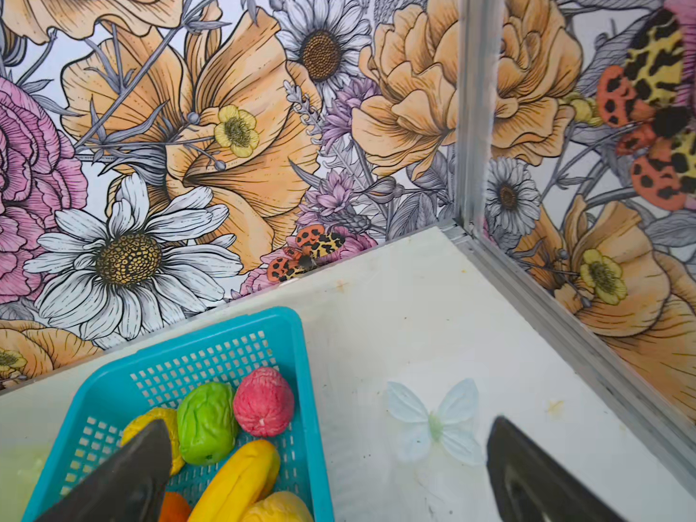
Prompt: Tell me the distance from the viewpoint to the red fruit at pixel (265, 401). (in mm)
Response: 341

Prompt: distance camera the yellow fruit at pixel (243, 481)
(in mm)
Response: 303

Prompt: Judging by the image, how wide do you think the red fruit at pixel (265, 401) is? (in mm)
Response: 66

Prompt: How far apart are the red fruit at pixel (265, 401) and the yellow fruit at pixel (243, 481) in real space, point to point? (in mm)
Response: 67

